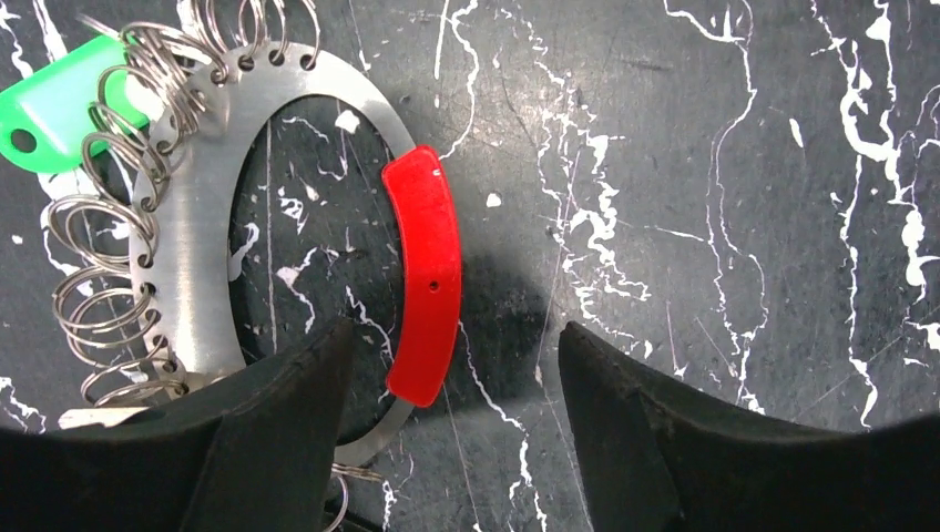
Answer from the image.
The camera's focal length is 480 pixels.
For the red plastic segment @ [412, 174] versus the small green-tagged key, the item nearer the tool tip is the red plastic segment.
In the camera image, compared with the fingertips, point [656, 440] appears lower.
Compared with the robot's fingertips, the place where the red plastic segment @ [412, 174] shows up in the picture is higher.
